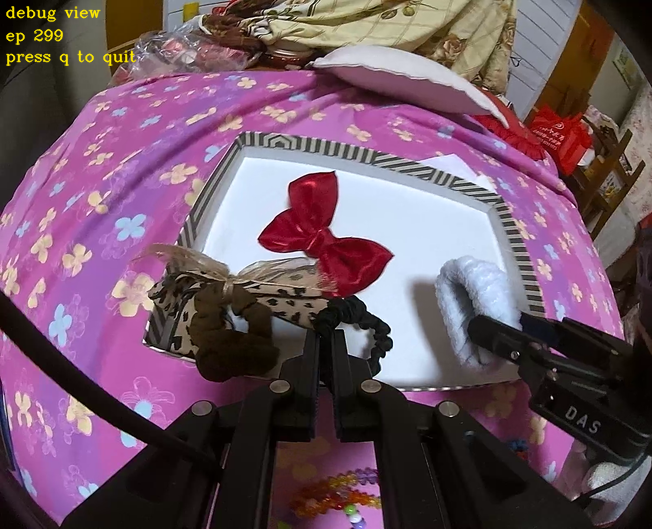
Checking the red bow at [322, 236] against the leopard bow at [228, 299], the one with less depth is the leopard bow.
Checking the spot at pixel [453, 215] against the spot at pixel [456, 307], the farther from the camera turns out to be the spot at pixel [453, 215].
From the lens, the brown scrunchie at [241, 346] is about 12.0 centimetres away.
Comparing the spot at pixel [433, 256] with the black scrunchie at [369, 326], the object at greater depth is the spot at pixel [433, 256].
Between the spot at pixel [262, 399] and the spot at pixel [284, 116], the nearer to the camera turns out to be the spot at pixel [262, 399].
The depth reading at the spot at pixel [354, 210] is 24.1 centimetres.
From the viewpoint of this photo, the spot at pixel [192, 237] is 17.2 centimetres away.
